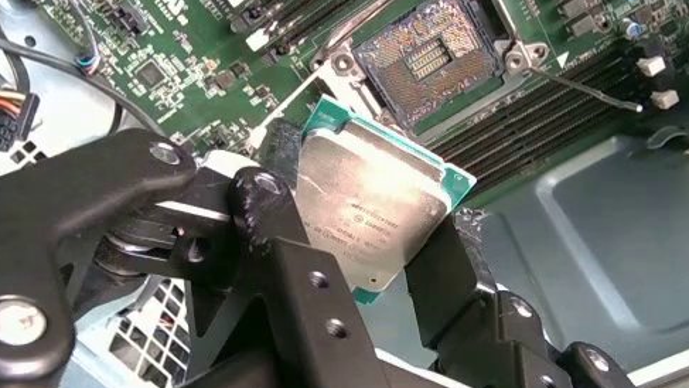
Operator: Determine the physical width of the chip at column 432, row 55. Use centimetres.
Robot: approx. 6.0 centimetres
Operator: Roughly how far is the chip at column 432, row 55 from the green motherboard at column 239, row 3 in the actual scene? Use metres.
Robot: approx. 0.096 metres
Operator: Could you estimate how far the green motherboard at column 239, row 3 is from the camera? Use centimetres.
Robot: approx. 26.2 centimetres
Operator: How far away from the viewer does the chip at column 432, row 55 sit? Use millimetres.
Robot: approx. 276 millimetres
